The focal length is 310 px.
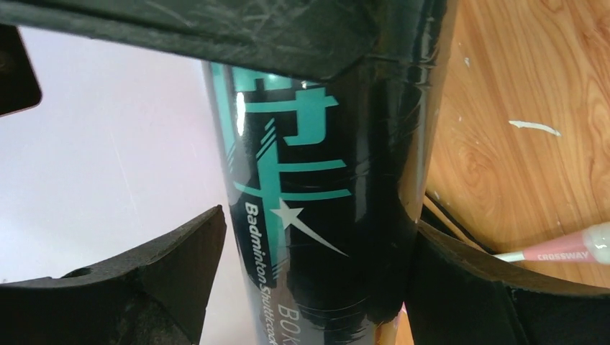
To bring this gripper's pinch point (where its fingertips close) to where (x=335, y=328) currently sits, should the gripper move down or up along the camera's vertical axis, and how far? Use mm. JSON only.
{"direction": "down", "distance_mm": 30}

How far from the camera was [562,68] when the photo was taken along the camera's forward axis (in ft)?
0.656

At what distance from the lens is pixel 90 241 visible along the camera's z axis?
581mm

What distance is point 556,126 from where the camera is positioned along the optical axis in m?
0.211

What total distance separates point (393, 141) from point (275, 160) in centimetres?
2.7

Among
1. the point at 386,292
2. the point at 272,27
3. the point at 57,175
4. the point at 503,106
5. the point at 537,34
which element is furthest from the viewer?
the point at 57,175

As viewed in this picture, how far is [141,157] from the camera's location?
651 millimetres

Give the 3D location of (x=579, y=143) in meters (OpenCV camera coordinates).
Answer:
(0.178, -0.021, 0.203)

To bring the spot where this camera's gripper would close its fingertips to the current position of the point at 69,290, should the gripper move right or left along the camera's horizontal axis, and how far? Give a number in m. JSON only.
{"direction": "left", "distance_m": 0.039}

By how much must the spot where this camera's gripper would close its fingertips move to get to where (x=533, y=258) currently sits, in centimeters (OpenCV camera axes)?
(16.4, 4.3, 7.4)

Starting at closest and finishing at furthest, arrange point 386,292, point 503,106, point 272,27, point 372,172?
point 272,27 → point 372,172 → point 386,292 → point 503,106

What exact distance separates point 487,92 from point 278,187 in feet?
0.761

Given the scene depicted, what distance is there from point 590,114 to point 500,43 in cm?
7.6

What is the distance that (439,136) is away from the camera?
0.285m

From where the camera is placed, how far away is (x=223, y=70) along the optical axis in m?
0.064

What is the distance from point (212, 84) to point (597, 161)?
0.800ft

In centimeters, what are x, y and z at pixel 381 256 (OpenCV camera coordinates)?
(2.0, 2.3, 8.7)

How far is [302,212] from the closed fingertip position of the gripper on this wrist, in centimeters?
7.4

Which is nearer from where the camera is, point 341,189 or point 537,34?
point 341,189

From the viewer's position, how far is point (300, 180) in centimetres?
7.2

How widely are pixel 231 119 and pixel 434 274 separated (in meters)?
0.077

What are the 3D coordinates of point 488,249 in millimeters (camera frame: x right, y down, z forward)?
(157, 65, 272)

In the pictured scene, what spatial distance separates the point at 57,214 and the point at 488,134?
2.280 feet

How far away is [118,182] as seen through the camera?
0.622 meters

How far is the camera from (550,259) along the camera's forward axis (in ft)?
0.701

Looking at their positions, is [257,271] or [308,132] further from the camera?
[257,271]

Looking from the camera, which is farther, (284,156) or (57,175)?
(57,175)
